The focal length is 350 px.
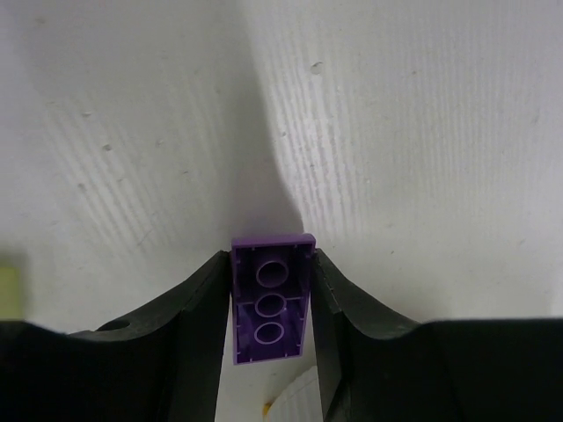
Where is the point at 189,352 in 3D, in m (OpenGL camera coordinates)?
(-0.021, -0.031, -0.078)

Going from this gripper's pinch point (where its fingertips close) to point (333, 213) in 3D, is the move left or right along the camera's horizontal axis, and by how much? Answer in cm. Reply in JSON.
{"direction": "right", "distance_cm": 2.8}

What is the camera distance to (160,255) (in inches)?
6.13

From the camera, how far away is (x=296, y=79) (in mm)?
132

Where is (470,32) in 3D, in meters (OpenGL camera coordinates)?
(0.073, 0.071, -0.133)

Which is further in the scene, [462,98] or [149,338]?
[462,98]

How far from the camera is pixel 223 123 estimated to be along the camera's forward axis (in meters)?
0.135

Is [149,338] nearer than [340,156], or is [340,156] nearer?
[149,338]

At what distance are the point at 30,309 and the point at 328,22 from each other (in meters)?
0.177

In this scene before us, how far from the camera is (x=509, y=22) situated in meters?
0.134

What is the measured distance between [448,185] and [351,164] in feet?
0.165

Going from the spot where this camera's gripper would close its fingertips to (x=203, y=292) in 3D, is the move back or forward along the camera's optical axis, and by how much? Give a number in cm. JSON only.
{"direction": "back", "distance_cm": 5.2}

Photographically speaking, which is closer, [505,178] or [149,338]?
[149,338]

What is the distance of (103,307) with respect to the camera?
16.3cm

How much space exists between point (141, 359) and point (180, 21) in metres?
0.110

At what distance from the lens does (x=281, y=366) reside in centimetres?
19.8

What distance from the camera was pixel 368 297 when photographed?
9.3cm

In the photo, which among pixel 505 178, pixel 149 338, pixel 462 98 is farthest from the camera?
pixel 505 178

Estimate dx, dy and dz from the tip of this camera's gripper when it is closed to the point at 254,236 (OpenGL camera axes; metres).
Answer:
(-0.008, 0.009, -0.009)

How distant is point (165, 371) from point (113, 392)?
0.043 ft

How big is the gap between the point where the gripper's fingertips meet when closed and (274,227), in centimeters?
1.6

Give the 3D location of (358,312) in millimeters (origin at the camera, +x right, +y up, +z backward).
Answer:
(17, -23, -81)

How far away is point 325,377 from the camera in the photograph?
3.65 inches

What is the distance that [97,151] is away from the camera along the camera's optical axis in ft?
0.433

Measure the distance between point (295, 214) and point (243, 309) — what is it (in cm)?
4.7

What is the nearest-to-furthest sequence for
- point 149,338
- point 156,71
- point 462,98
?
1. point 149,338
2. point 156,71
3. point 462,98

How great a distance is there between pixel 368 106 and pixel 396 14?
0.111 ft
